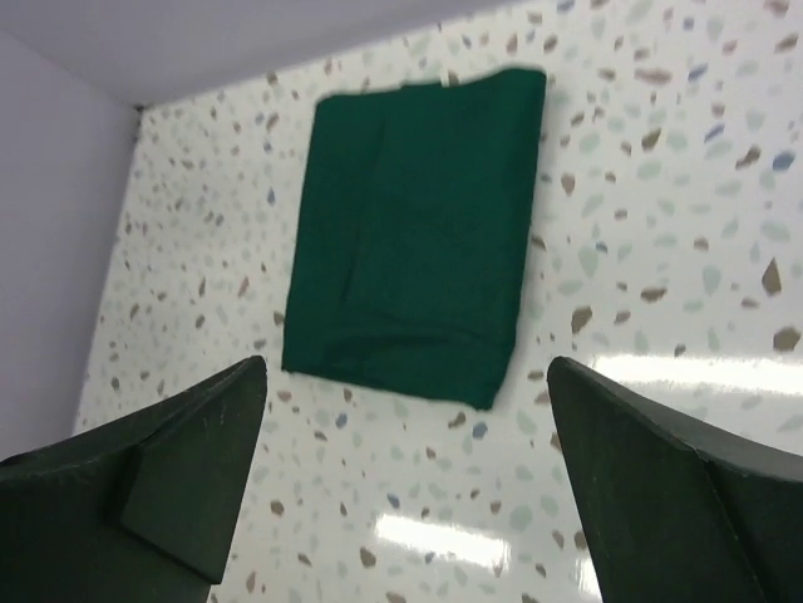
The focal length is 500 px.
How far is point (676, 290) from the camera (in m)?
0.382
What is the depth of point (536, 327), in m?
0.426
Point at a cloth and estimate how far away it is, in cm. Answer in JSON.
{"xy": [419, 181], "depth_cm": 47.0}
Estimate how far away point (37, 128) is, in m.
0.702
